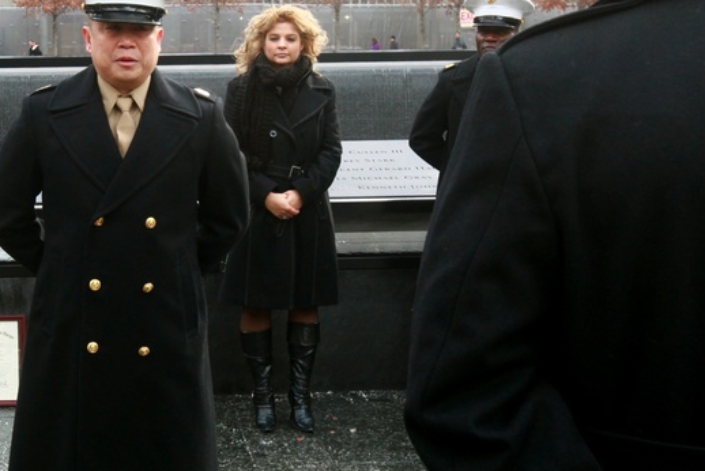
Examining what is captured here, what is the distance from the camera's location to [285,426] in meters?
6.86

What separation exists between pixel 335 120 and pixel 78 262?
307 cm

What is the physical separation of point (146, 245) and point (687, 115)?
244 cm

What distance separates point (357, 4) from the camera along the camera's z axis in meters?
63.4

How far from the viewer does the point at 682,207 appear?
1850 mm

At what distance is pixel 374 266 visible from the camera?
24.1ft

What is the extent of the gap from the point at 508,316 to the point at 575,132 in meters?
0.26

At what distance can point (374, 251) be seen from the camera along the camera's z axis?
7367 mm

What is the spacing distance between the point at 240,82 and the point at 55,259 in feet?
9.72

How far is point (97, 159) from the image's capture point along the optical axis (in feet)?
13.5

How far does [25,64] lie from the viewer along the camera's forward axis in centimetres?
1000

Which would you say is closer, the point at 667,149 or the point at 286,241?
the point at 667,149

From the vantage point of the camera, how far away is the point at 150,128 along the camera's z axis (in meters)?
4.17

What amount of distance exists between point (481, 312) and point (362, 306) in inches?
220

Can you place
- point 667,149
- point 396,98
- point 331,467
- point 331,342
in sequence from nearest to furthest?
1. point 667,149
2. point 331,467
3. point 331,342
4. point 396,98

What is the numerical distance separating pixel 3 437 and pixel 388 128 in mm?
3512

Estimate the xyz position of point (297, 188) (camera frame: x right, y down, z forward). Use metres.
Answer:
(-0.27, -0.23, 6.82)

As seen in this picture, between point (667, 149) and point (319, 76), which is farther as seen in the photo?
point (319, 76)

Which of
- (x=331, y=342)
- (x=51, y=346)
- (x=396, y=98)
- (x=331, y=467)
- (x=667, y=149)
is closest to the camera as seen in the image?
(x=667, y=149)

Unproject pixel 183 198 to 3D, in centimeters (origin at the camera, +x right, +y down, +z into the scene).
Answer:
(-52, -11, 420)

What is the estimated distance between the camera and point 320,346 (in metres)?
7.42

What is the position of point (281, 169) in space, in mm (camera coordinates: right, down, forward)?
(-356, -328, 6885)

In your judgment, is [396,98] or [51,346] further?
[396,98]
